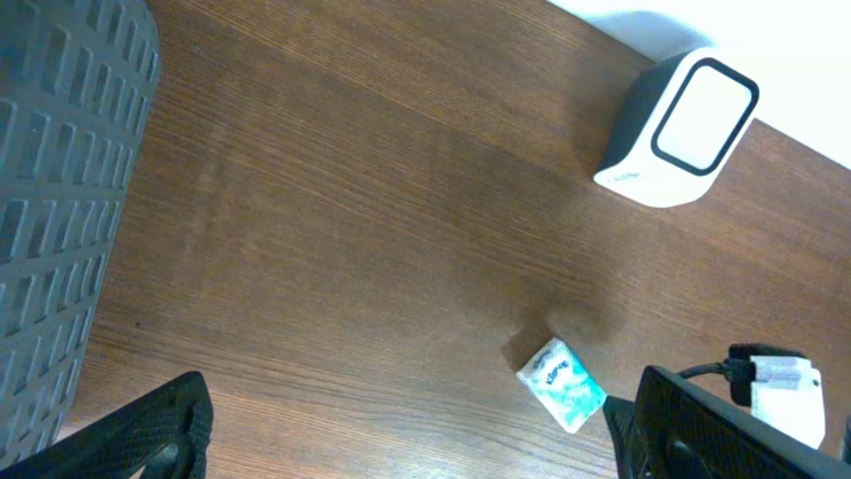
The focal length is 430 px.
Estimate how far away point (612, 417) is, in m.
0.363
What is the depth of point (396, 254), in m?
0.388
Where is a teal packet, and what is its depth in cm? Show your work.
Position in the image: (553, 374)
Edge pixels: (536, 354), (591, 416)
Size in pixels = sqrt((591 - 536)**2 + (416 - 354)**2) = 83 px
Real size ~ 7.5 cm
Depth = focal length * real size / size in pixels = 430 * 7.5 / 83 = 38.9 cm
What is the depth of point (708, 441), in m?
0.069
